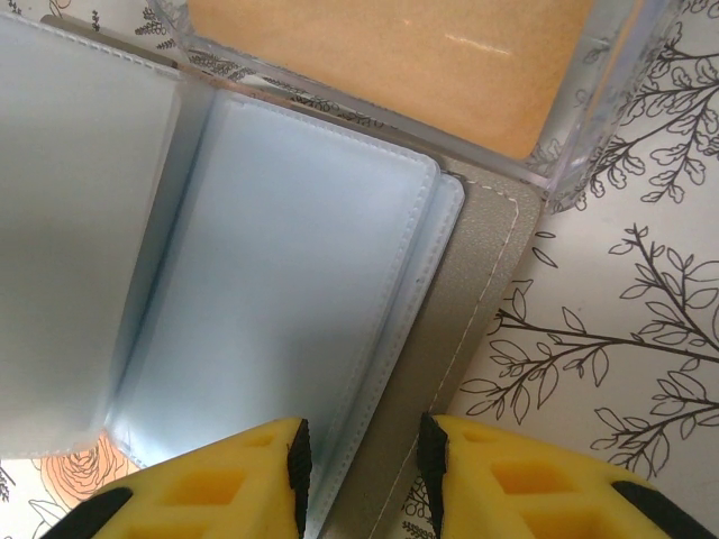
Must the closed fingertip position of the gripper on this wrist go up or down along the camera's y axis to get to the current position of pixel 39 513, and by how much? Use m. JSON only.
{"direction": "down", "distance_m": 0.041}

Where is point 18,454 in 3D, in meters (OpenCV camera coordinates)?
(-0.081, 0.043, 0.102)

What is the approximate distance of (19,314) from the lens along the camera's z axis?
0.097m

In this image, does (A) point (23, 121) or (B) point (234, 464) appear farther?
(A) point (23, 121)

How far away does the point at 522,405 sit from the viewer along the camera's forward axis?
0.286ft

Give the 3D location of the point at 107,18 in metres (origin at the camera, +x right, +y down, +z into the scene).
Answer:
(-0.076, -0.075, 0.130)

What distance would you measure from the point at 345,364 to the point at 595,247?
0.178 ft

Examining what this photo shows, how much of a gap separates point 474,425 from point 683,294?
44 millimetres

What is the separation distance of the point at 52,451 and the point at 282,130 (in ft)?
0.314

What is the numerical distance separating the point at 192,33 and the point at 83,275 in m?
0.070

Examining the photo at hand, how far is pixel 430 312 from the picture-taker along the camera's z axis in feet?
0.290

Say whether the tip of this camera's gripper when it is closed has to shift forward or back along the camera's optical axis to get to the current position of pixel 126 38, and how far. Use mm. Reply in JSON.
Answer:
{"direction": "forward", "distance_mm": 34}

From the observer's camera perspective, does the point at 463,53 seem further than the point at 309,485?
No

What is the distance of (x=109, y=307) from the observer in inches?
4.08

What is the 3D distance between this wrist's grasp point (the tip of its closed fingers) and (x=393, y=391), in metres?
0.012

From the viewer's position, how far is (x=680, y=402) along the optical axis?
0.255ft

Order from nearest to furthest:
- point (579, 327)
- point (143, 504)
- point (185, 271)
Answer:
point (143, 504) → point (579, 327) → point (185, 271)

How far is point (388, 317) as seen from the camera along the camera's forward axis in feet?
0.291

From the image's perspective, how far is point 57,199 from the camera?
0.096 m

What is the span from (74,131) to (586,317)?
11.3 centimetres

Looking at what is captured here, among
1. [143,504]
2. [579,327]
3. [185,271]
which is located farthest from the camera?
[185,271]

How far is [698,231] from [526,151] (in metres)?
0.034

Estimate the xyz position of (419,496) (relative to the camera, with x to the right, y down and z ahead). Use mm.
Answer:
(12, 49, 94)

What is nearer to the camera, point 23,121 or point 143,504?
point 143,504

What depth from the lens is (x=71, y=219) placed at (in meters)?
0.098

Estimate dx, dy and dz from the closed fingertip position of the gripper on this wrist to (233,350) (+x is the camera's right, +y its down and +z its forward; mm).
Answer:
(-31, -17, 6)

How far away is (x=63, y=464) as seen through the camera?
0.438 feet
